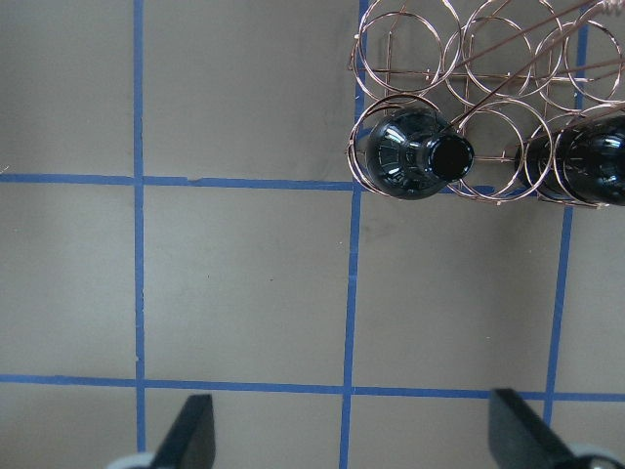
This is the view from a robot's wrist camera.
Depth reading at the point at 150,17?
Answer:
About 48.4cm
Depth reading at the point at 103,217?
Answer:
About 51.1cm
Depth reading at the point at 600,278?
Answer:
About 51.5cm
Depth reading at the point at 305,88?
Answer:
About 49.2cm
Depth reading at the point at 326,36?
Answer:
About 48.6cm
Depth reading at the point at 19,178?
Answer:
About 50.7cm
